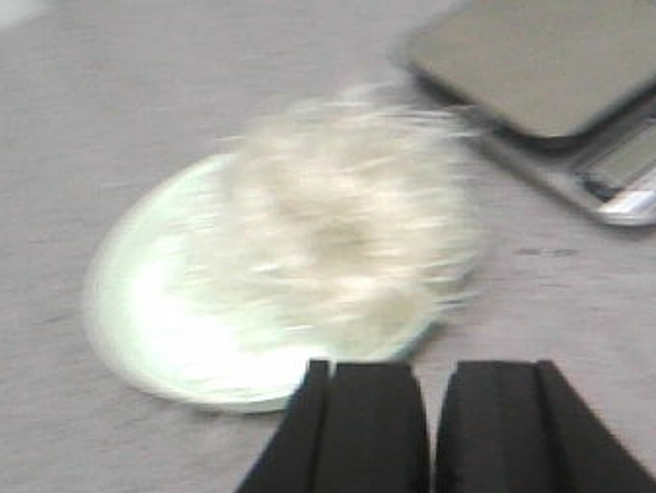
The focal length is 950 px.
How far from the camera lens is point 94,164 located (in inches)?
23.76

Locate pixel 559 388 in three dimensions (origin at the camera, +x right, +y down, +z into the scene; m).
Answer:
(0.026, 0.016, 0.106)

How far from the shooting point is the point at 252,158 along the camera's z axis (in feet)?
1.485

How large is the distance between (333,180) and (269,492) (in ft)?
1.161

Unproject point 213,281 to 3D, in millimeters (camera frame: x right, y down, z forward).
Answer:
(-53, 16, 456)

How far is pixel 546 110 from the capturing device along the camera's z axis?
47.7cm

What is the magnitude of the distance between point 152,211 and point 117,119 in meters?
0.139

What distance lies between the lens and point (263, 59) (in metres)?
0.652

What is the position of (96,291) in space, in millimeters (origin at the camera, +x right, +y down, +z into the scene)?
(-111, 21, 481)

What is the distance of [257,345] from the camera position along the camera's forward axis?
431 millimetres

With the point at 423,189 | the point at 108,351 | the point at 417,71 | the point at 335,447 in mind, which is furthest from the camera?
the point at 417,71

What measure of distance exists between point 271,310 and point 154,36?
0.347 meters

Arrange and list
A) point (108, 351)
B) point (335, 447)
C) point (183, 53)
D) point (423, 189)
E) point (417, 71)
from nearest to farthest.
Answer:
point (335, 447)
point (423, 189)
point (108, 351)
point (417, 71)
point (183, 53)

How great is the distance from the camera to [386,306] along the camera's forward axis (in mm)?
407

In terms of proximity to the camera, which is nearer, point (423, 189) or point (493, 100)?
point (423, 189)

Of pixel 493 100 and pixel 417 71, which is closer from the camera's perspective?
pixel 493 100

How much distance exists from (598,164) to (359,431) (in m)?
0.385

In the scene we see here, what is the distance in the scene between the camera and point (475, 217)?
486 mm

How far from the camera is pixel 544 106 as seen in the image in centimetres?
48.0

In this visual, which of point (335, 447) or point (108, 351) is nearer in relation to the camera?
point (335, 447)

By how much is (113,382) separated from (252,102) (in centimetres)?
22.4

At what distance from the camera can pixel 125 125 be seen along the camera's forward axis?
63.0 cm

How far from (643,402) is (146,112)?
1.259ft
